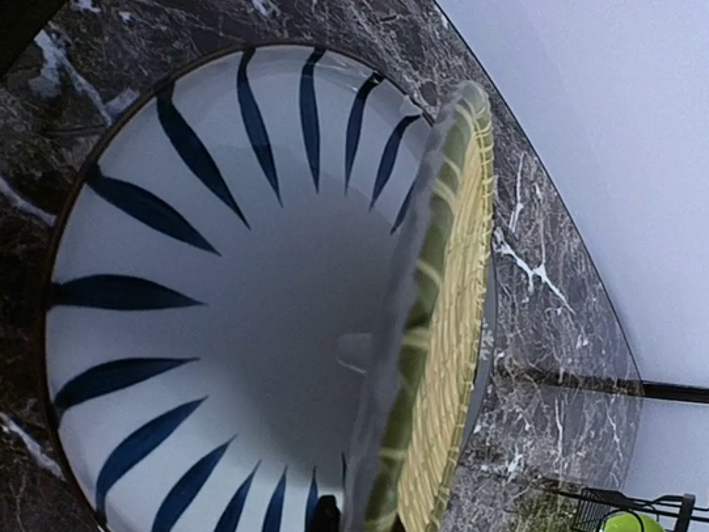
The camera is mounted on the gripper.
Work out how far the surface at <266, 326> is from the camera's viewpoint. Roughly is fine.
14 centimetres
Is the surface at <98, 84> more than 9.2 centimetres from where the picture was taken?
Yes
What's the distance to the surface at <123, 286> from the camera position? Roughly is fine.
10 centimetres
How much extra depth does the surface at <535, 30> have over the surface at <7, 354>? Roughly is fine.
17 centimetres
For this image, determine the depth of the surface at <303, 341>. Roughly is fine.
15 centimetres
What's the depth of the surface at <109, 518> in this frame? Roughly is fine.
9 centimetres
